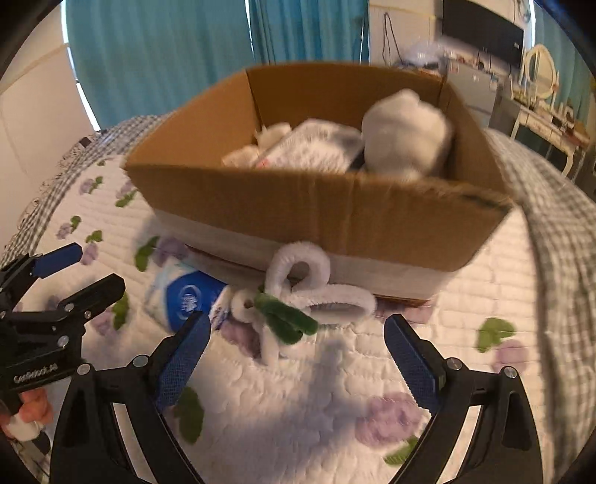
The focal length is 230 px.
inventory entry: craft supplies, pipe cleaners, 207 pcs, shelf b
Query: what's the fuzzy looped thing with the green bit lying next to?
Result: it's next to a blue and white packet.
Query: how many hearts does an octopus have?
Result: an octopus has three hearts.
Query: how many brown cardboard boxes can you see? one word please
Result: one
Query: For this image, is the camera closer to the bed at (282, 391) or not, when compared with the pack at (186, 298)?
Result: yes
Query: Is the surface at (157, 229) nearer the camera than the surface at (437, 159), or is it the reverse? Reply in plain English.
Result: The surface at (437, 159) is closest.
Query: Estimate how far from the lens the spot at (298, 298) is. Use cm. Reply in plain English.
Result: I'd say 12.3 centimeters.
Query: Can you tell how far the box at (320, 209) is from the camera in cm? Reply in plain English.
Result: It's roughly 8.8 centimeters from the lens.
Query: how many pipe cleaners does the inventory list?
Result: 207 pcs
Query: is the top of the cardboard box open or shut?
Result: it's open
